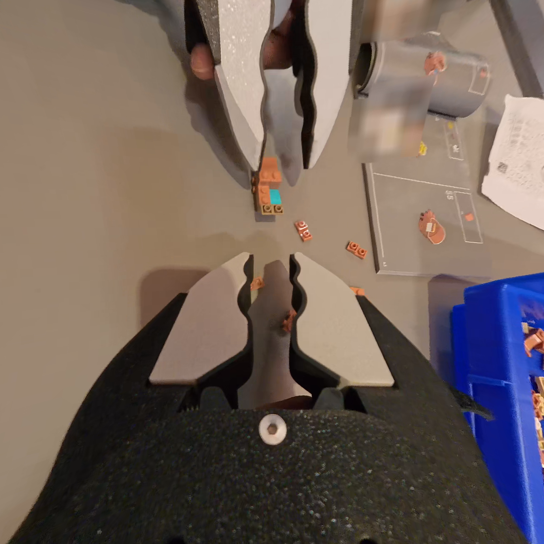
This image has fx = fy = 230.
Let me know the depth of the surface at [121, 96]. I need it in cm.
17.5 cm

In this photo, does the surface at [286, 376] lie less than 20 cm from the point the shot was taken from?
yes

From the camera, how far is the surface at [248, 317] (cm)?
15.3 cm

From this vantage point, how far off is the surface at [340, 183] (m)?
0.205 m

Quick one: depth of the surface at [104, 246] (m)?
0.147 m

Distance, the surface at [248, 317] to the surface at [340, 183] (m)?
0.144 m

